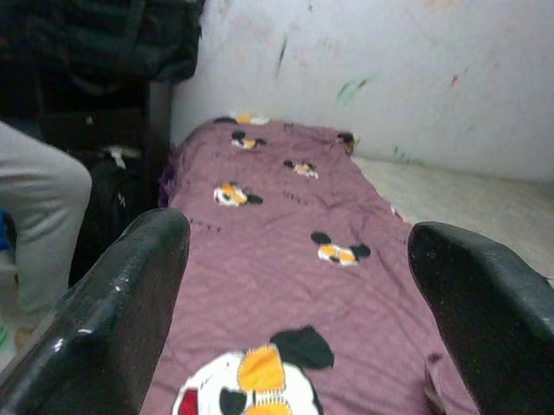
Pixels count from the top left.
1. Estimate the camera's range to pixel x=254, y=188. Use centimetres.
95.5 centimetres, roughly.
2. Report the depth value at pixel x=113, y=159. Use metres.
I'd say 1.028 metres.
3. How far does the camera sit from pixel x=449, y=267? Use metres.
Roughly 0.083 metres from the viewpoint.
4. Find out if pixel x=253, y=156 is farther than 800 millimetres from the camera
Yes.
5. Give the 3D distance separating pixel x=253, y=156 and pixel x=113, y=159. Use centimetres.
I get 41.5 centimetres.
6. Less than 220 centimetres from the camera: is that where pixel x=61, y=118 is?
Yes.
